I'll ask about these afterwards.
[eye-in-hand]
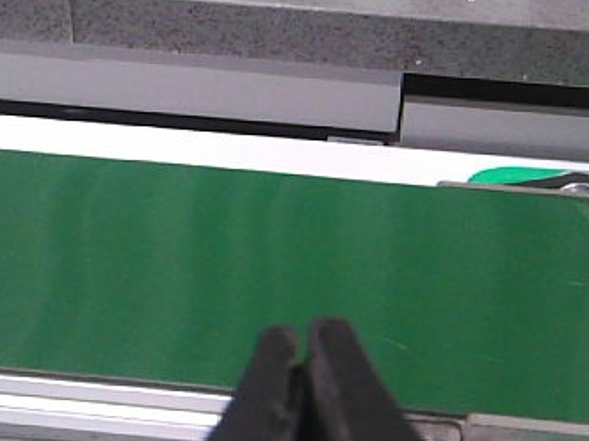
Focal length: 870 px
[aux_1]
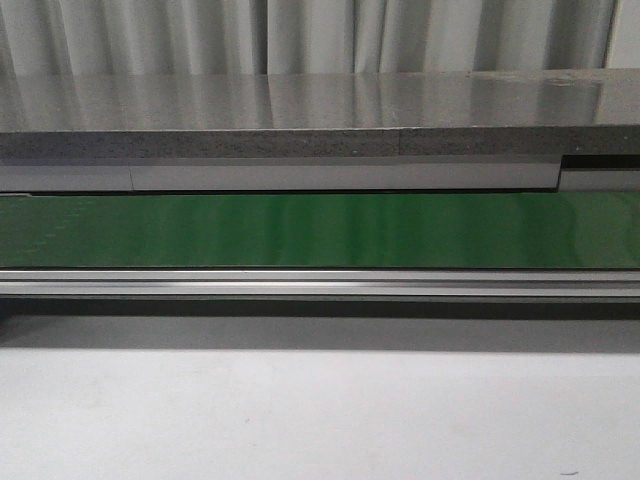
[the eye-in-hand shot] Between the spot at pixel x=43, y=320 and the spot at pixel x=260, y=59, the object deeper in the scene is the spot at pixel x=260, y=59.
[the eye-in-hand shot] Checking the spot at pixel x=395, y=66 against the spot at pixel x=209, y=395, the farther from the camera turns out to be the spot at pixel x=395, y=66.
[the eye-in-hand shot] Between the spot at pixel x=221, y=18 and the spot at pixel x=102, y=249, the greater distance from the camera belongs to the spot at pixel x=221, y=18.
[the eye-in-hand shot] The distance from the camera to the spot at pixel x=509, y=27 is 53.8 centimetres.
